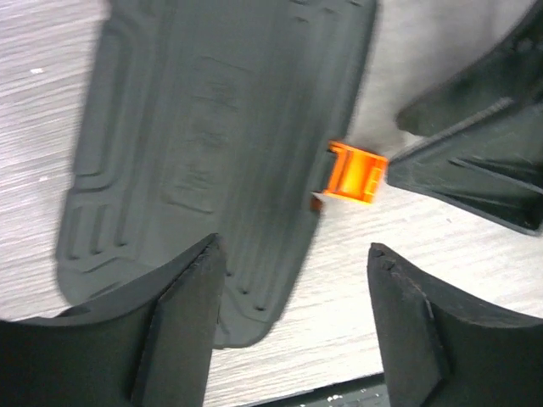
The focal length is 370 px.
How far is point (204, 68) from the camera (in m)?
0.186
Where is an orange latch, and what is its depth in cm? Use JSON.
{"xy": [359, 169], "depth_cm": 25.7}
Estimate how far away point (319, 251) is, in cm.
28.0
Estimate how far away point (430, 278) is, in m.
0.101
